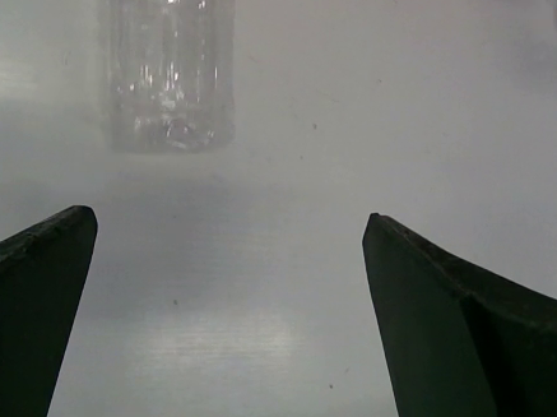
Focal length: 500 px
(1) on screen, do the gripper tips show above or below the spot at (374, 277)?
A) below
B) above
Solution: B
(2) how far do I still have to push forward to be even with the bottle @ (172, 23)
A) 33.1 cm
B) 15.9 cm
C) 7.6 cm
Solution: B
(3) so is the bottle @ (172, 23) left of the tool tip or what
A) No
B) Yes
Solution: B
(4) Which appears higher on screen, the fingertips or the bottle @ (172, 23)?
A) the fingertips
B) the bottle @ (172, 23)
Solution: B
